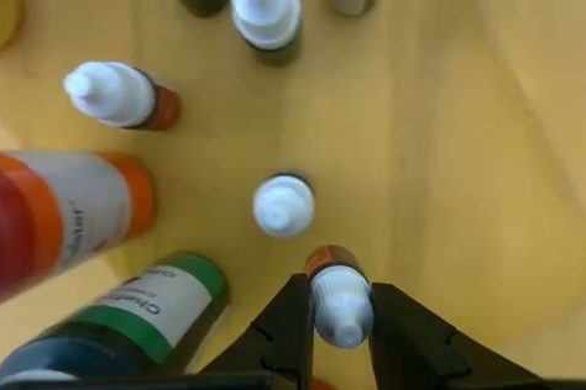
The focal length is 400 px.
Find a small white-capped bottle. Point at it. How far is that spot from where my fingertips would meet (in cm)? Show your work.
Where the fingertips would meet: pixel (346, 295), depth ≈ 11.0 cm
Small white-capped bottle: pixel (114, 93), depth ≈ 10.4 cm
Forward = object depth − fingertip depth = 10.4 − 11.0 = -0.6 cm
Right of the fingertips ≈ -6.1 cm
Down from the fingertips ≈ -5.4 cm
Total distance = √(forward² + right² + down²) = √((-0.6)² + (-6.1)² + (-5.4)²) = 8.2 cm
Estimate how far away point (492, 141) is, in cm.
14.5
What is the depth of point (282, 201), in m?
0.102
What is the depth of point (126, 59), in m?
0.141
